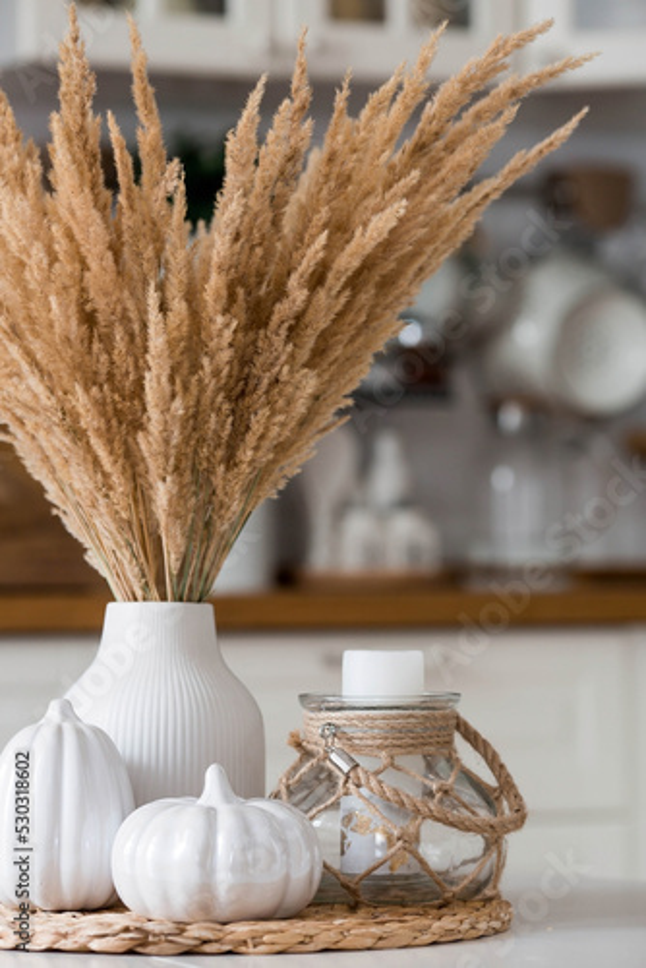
- The white ceramic pumpkin at pixel (217, 858) less wide than 0.08m? True or false?
= false
